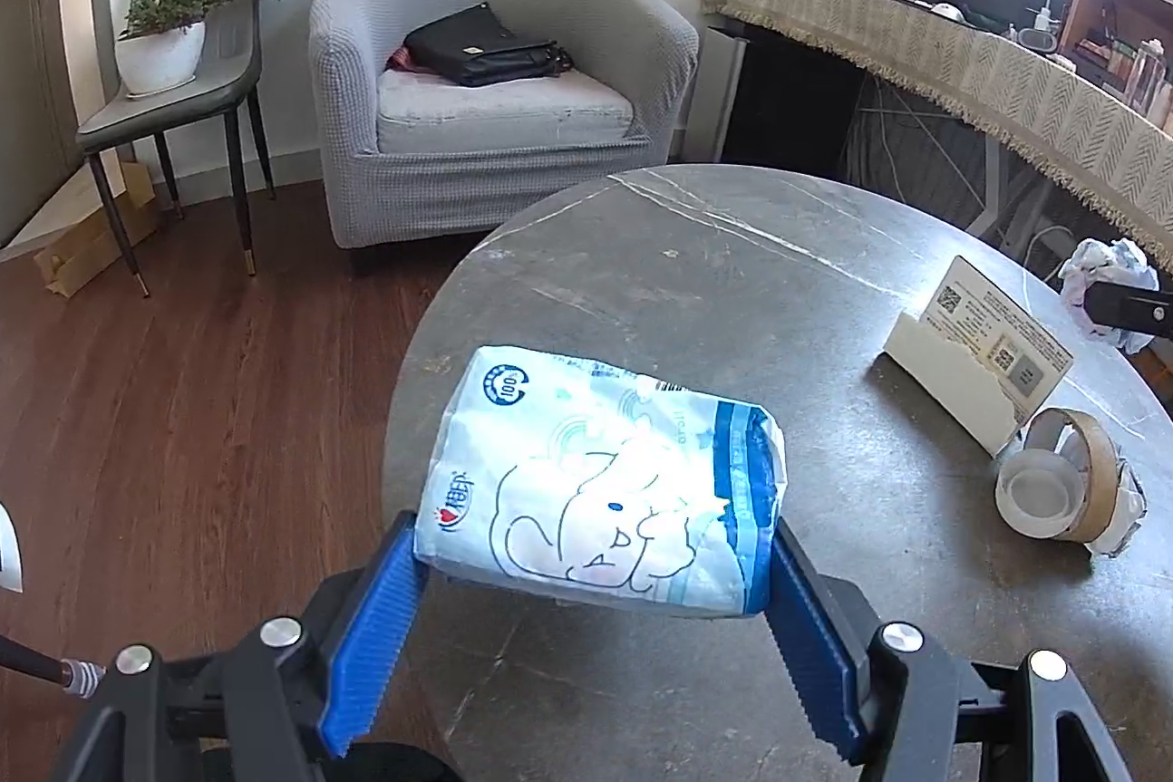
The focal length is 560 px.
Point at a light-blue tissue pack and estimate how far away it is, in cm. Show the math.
Pixel: (576, 479)
Endpoints: (433, 453), (778, 516)
Apparent span = sqrt((778 - 433)^2 + (516 - 453)^2) = 351 px
True span: about 7.3 cm
Depth = focal length * true span / apparent span = 560 * 7.3 / 351 = 11.6 cm
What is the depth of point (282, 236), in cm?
119.0
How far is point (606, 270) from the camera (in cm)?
25.1
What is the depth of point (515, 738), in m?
0.111
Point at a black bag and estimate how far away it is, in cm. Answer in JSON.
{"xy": [470, 45], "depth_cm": 100.4}
